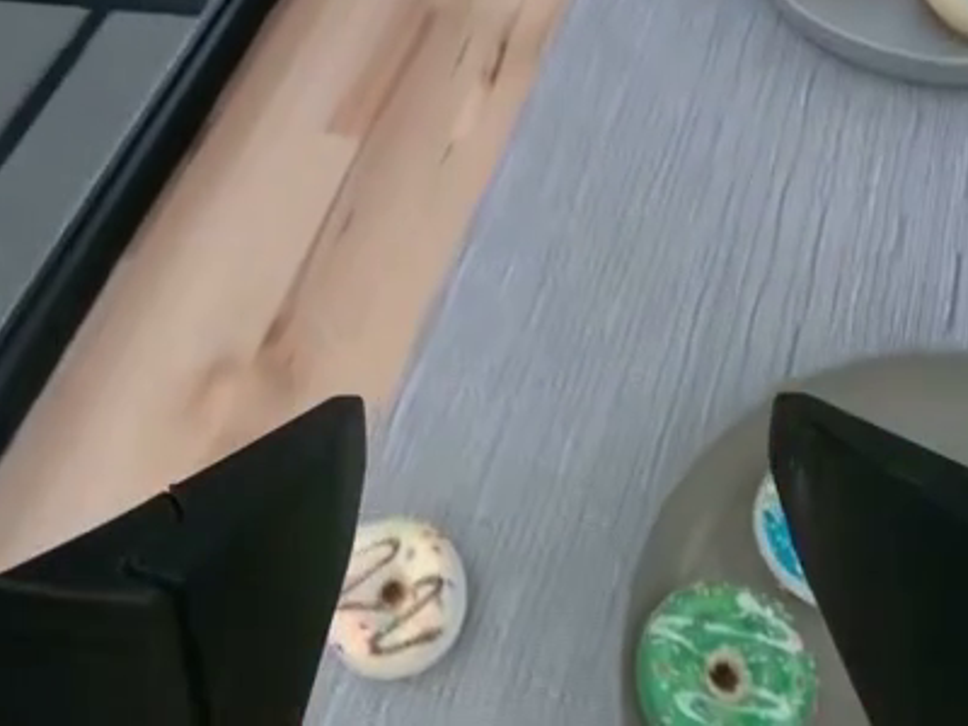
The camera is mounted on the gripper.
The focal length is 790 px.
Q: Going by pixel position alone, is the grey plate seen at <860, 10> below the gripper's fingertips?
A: no
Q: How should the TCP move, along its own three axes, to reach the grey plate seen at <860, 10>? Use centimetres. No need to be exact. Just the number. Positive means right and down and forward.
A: +14, -6, +27
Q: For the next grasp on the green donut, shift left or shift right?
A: right
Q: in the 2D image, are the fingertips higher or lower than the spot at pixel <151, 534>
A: higher
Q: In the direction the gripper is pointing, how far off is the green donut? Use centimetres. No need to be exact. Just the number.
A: 7
